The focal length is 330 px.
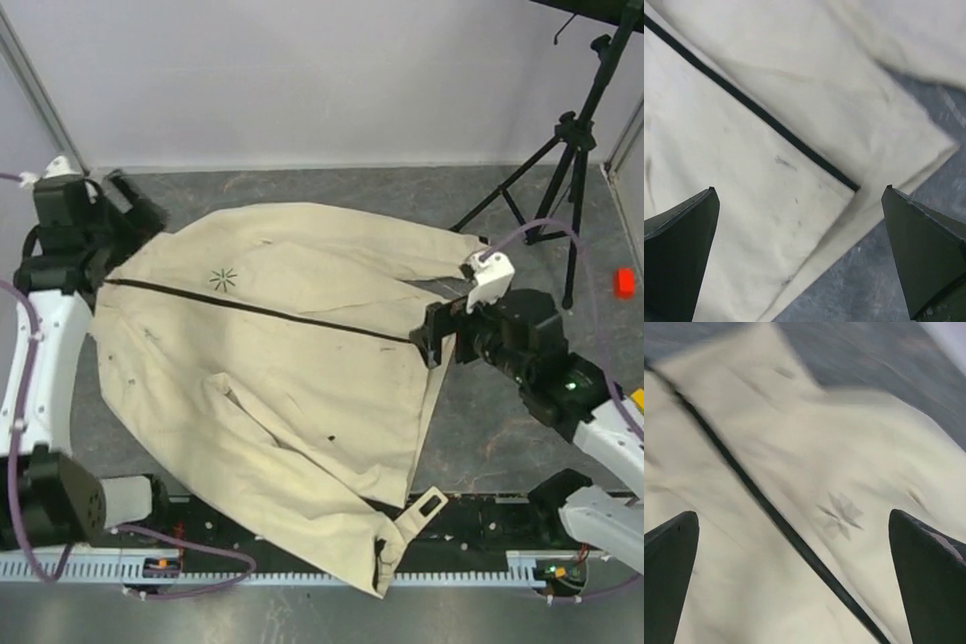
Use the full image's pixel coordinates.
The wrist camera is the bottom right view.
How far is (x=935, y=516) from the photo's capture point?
429 mm

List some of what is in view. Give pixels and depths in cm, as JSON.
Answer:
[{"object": "zipper", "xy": [726, 454], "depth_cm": 32.4}]

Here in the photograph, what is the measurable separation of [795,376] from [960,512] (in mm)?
282

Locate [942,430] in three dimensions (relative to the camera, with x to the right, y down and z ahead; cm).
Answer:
(17.9, -6.9, 43.1)

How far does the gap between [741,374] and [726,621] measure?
249mm

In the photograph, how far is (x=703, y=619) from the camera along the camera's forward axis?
1.013 ft

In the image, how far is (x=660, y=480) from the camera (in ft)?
0.98

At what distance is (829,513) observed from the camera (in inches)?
14.85

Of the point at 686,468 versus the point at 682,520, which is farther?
the point at 686,468

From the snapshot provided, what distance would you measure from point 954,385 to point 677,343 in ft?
1.26

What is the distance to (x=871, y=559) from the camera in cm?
40.7

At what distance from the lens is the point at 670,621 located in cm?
11.4

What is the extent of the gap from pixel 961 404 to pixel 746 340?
334mm

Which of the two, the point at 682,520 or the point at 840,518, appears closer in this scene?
the point at 682,520

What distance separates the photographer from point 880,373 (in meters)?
0.42

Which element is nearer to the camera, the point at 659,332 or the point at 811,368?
the point at 659,332

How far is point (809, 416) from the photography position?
1.172 ft

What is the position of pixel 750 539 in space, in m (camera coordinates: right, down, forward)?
(-0.056, 0.057, 0.332)
